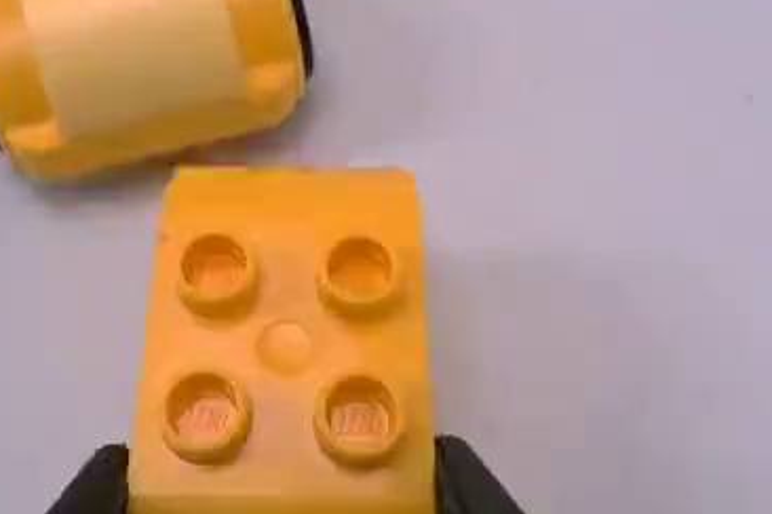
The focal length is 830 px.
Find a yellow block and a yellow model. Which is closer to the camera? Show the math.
Yellow block: at (283, 451), depth ≈ 8.6 cm
Yellow model: at (133, 26), depth ≈ 13.5 cm
Comparison: 8.6 < 13.5
Closer to the camera: yellow block
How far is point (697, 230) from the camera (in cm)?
14.4
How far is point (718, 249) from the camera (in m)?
0.142
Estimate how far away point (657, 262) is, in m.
0.141
